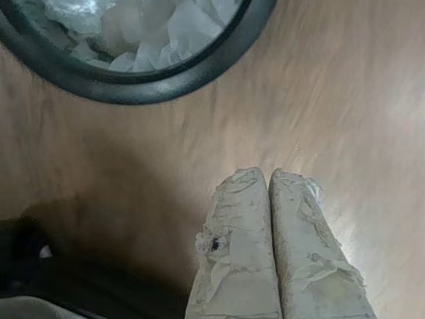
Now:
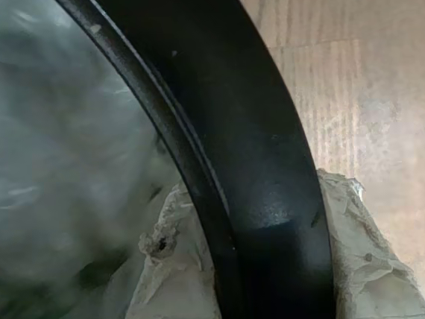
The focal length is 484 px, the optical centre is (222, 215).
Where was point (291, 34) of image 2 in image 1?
out of view
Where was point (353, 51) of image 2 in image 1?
out of view
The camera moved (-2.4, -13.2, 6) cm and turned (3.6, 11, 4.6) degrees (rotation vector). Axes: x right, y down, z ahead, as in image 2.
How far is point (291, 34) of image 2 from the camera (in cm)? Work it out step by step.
Match in image 1: out of view, so can't triangulate
Depth by eye ≈ 55.6 cm
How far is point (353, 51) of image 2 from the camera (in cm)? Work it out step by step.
Match in image 1: out of view, so can't triangulate
Depth by eye ≈ 57.8 cm
